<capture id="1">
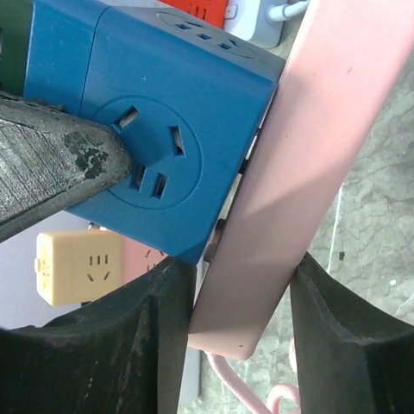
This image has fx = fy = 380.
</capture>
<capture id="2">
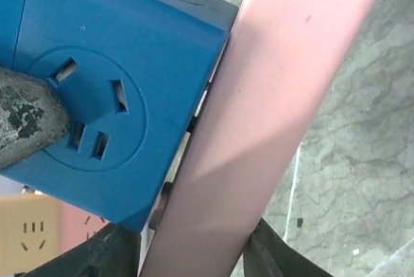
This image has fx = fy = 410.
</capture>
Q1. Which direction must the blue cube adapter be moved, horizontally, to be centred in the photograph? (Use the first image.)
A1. right

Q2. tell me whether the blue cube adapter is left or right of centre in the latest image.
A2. left

